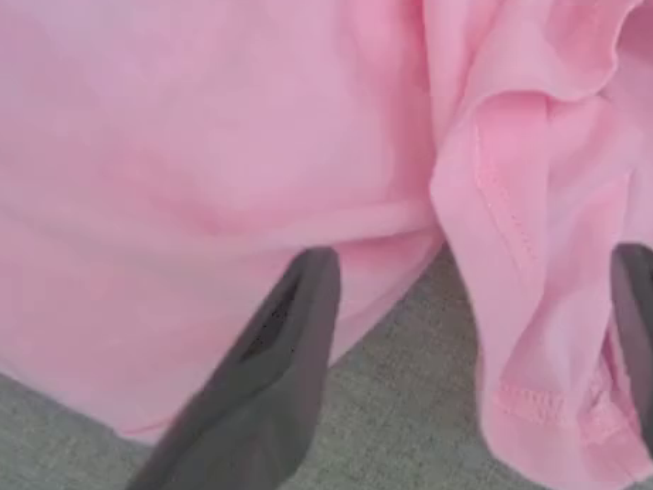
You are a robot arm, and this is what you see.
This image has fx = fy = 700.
How distant is the spot at pixel (x=72, y=486) from the garment at (x=184, y=17)?
A) 29.7 centimetres B) 10.8 centimetres C) 17.9 centimetres D) 6.5 centimetres
-> B
From where this photo was taken, how far away is the spot at pixel (x=312, y=2)?
A) 10.3 centimetres B) 14.6 centimetres
-> B
Find the depth of the garment at (x=184, y=17).
A) 14.2 centimetres B) 26.5 centimetres C) 4.1 centimetres D) 7.6 centimetres
-> A
please estimate depth for the spot at pixel (x=347, y=121)
A) 48.8 centimetres B) 26.8 centimetres C) 14.7 centimetres
-> C
